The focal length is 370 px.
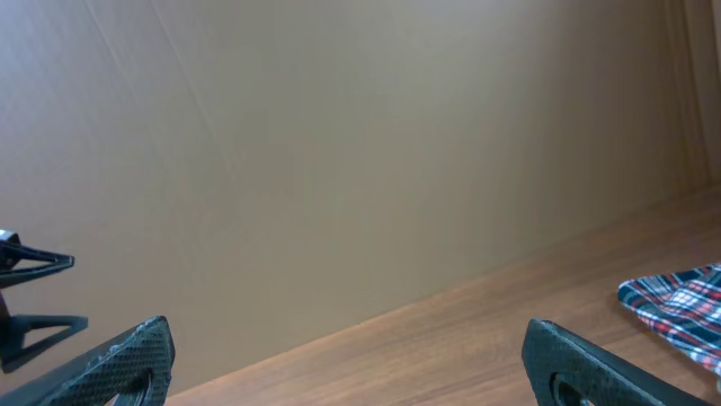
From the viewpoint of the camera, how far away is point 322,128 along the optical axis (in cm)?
57.7

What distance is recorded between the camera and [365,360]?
541 mm

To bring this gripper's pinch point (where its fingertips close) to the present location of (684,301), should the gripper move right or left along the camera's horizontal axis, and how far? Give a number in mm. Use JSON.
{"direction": "right", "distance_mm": 343}

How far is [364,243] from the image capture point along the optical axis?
0.62 m

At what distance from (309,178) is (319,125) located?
0.09 meters

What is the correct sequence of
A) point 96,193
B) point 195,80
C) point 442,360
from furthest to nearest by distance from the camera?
point 96,193 → point 195,80 → point 442,360

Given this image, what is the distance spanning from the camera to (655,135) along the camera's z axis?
57.7cm

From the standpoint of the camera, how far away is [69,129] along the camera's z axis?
0.58 m

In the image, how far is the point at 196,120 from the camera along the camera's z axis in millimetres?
575

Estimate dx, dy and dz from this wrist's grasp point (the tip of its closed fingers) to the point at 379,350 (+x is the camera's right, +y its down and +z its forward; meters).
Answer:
(0.034, 0.189, 0.457)

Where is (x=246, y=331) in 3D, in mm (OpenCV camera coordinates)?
(-201, 234, 661)

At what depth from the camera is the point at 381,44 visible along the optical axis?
547 mm

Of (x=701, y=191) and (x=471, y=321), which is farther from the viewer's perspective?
(x=701, y=191)

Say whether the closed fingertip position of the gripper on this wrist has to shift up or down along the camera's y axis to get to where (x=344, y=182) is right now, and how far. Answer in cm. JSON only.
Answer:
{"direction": "up", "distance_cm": 6.7}

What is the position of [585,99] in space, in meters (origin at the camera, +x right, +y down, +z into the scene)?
(0.356, -0.159, 0.565)

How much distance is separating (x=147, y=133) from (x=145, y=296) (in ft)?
0.94

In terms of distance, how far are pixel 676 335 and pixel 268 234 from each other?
53.4cm

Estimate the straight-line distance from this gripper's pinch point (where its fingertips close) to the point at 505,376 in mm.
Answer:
382

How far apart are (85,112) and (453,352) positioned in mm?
658

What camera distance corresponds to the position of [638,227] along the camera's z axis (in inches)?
22.18

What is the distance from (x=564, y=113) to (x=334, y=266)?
0.45m

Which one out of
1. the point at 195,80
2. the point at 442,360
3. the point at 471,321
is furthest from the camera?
the point at 195,80

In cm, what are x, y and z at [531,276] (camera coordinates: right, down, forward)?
(26.9, 11.6, 56.2)

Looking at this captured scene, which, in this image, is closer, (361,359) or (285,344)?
(361,359)

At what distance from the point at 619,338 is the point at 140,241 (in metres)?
0.70

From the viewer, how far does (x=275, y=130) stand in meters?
0.58

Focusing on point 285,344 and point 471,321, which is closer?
point 471,321
